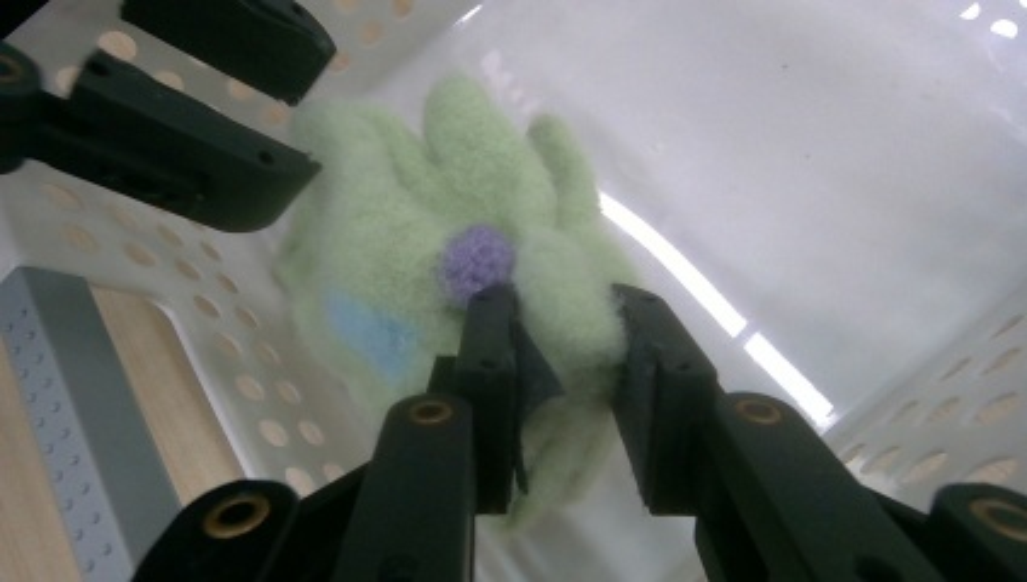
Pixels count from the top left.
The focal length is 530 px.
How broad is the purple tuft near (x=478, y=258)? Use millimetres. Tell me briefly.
Width-wise, the purple tuft near (x=478, y=258) comes in at 14 millimetres.

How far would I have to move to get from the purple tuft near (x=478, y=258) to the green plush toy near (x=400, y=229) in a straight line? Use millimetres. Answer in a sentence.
The straight-line distance between the purple tuft near (x=478, y=258) and the green plush toy near (x=400, y=229) is 15 millimetres.

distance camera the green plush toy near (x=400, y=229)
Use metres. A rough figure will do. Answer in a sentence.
The green plush toy near (x=400, y=229) lies at roughly 0.10 metres from the camera.

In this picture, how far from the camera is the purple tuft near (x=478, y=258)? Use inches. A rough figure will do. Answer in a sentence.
The purple tuft near (x=478, y=258) has a depth from the camera of 4 inches.

